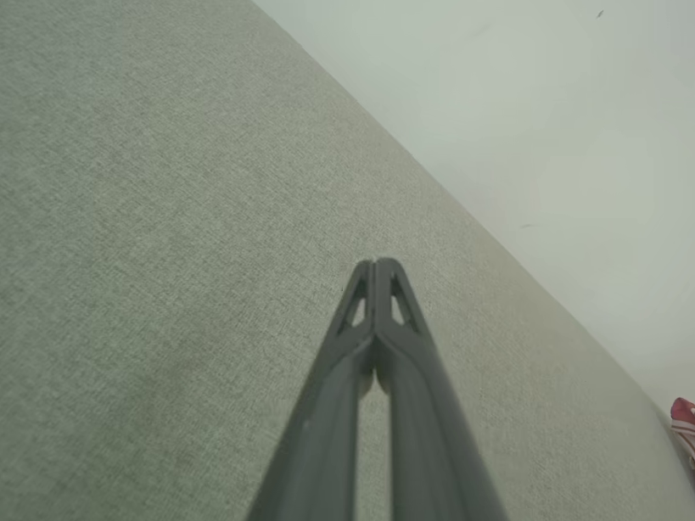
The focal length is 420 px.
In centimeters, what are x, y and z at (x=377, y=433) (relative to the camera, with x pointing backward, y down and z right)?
(-21.0, 8.9, 1.6)

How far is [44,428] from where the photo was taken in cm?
13.4

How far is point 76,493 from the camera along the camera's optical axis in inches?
5.14

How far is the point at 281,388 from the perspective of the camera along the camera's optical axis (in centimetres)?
18.6

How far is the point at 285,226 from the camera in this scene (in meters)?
0.239

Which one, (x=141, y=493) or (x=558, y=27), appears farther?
(x=558, y=27)

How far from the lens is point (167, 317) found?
173 millimetres

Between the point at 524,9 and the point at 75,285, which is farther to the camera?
the point at 524,9

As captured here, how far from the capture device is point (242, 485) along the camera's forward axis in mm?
158

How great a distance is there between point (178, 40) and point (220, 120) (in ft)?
0.260

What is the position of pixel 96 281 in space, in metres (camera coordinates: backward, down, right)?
(-0.164, 0.008, -0.097)

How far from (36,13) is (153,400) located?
0.215 metres

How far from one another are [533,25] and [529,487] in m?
0.532

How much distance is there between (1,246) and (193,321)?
0.238 feet

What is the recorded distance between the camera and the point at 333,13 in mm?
549

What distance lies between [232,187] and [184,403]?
0.118m

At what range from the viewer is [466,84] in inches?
22.18

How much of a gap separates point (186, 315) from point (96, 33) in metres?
0.180

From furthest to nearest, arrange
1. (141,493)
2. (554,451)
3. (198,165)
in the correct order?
(554,451) → (198,165) → (141,493)

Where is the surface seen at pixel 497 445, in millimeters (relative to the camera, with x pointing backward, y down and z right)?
(-253, 117, 95)

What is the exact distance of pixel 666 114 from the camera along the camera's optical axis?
1.733 ft

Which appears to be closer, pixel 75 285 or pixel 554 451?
pixel 75 285

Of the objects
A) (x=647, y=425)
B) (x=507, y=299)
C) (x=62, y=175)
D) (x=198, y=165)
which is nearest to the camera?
(x=62, y=175)
